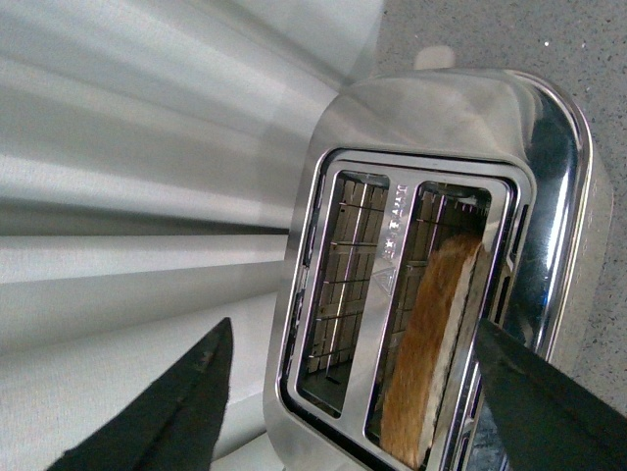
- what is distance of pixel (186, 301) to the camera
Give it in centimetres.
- 33.9cm.
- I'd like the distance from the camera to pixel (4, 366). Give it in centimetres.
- 23.5cm.
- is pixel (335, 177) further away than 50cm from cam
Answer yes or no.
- No.
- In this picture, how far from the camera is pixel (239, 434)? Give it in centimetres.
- 43.2cm.
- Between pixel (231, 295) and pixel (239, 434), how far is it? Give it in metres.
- 0.174m.
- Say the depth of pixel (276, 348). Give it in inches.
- 9.8in.
